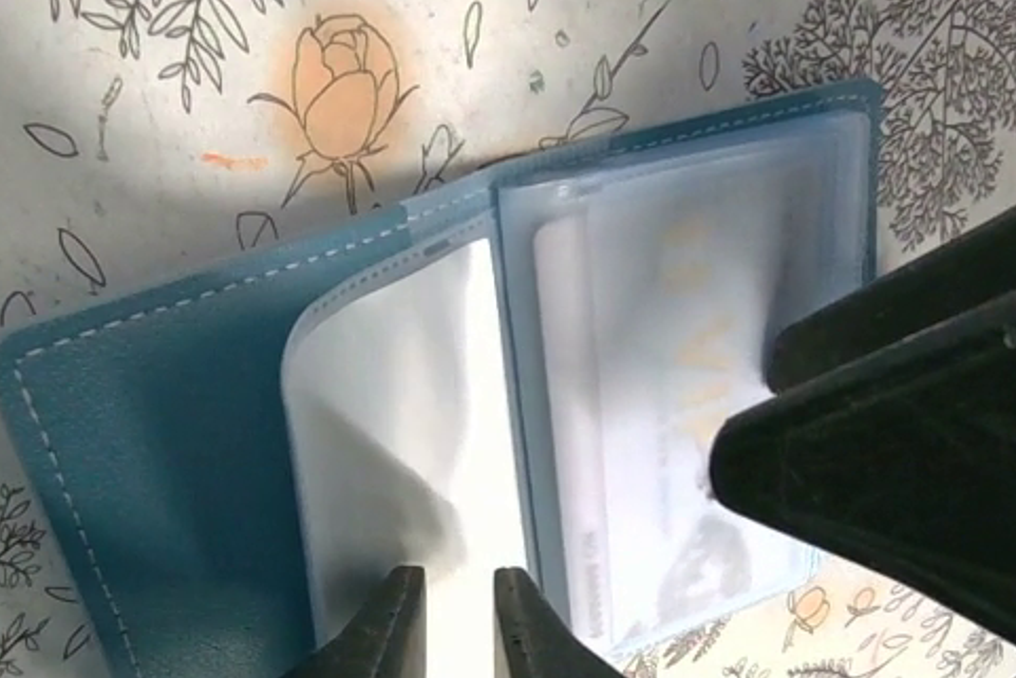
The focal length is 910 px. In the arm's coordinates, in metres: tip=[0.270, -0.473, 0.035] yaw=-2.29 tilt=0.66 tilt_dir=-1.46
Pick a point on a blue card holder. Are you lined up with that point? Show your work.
Blue card holder: at (151, 402)
Where the gripper would land, going straight down: (438, 550)
Offset right in the image ≈ -0.043 m
Offset up in the image ≈ 0.031 m
Image right, in the arm's axes = (cos(yaw), sin(yaw)) = (cos(-2.29), sin(-2.29)) = (-0.659, -0.752)
Image up, in the arm's axes = (-sin(yaw), cos(yaw)) = (0.752, -0.659)
Move = offset right · image right + offset up · image up = -0.043 · (-0.659, -0.752) + 0.031 · (0.752, -0.659) = (0.052, 0.012) m
New position = tip + move = (0.270, -0.473) + (0.052, 0.012) = (0.322, -0.461) m
Distance to move = √(0.052² + 0.012²) = 0.053 m
Lined up (within 0.02 m)? 0.053 ≥ 0.02, so no
